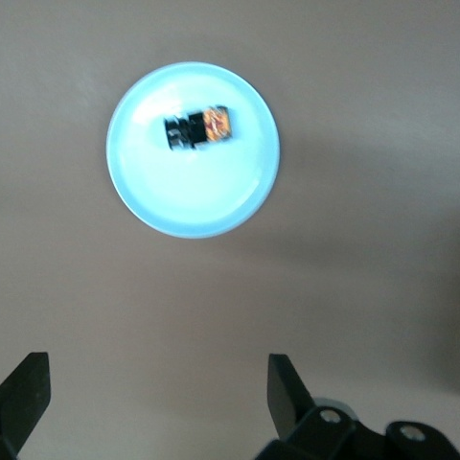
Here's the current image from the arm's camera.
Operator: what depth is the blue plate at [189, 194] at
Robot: Its depth is about 0.428 m.
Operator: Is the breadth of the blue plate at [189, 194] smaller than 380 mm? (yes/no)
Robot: yes
